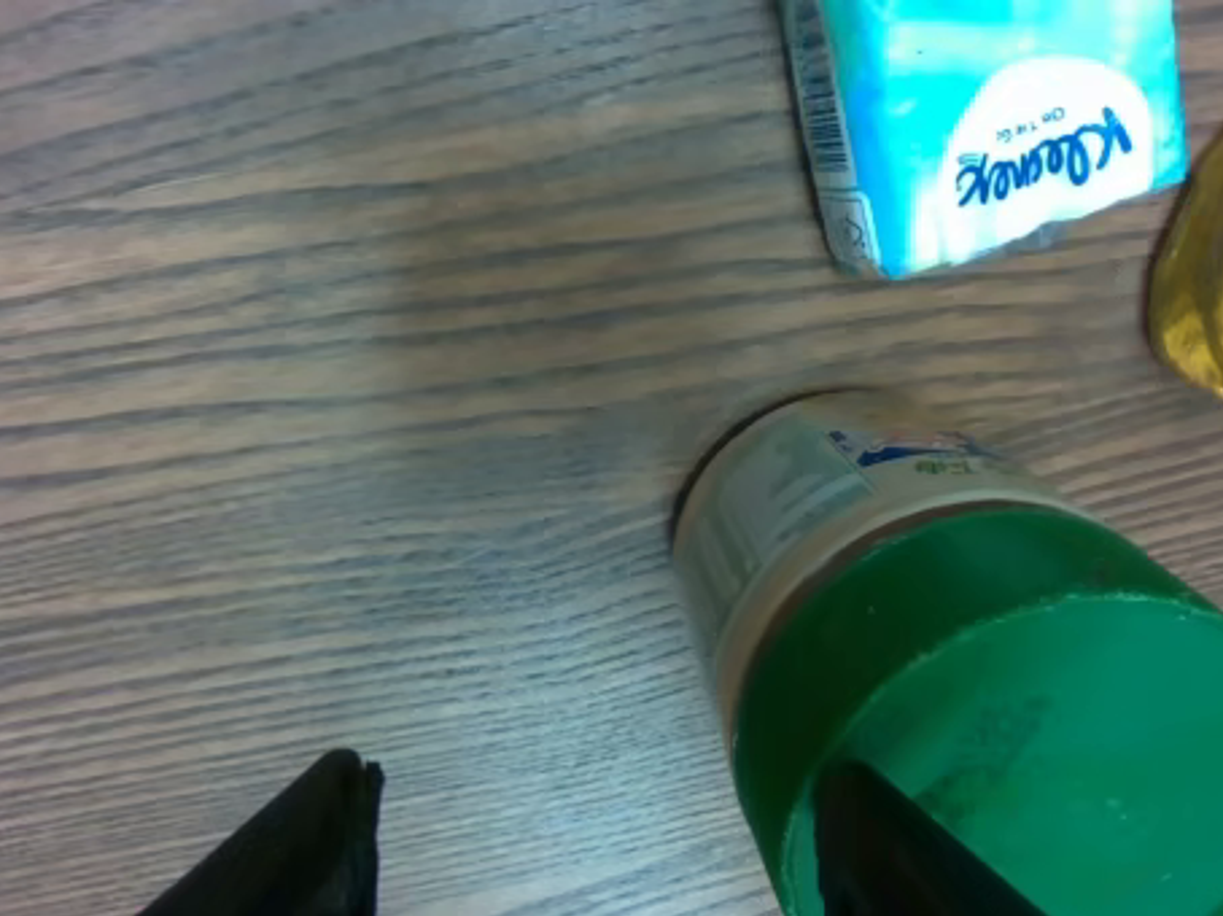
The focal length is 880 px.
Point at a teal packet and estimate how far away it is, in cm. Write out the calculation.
Position in the image: (992, 119)
Edge pixels: (808, 142), (1180, 100)
Span in pixels = √((1180 - 808)² + (142 - 100)²) = 374 px
True span ≈ 5.5 cm
Depth = focal length × true span / span in pixels = 880 × 5.5 / 374 = 12.9 cm
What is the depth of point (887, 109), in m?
0.129
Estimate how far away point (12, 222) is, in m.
0.143
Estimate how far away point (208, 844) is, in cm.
19.2
